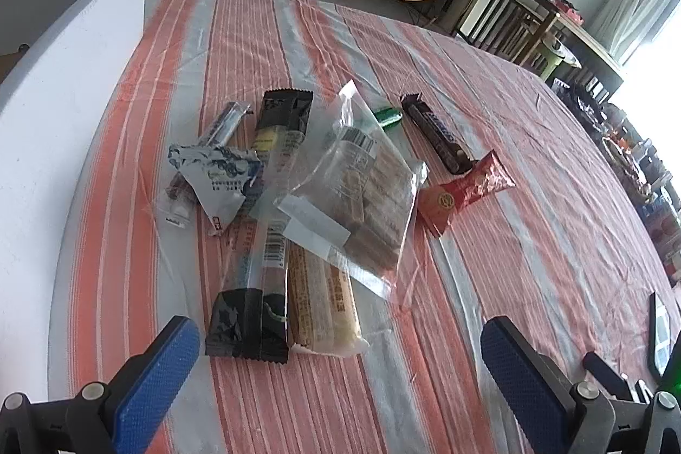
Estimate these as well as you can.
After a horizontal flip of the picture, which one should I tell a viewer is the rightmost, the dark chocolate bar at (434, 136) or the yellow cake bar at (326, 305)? The yellow cake bar.
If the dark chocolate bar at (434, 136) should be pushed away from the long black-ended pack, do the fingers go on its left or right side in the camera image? Left.
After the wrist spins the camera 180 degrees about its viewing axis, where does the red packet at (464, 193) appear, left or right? Left.
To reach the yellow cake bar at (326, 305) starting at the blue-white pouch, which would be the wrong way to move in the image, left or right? Left.
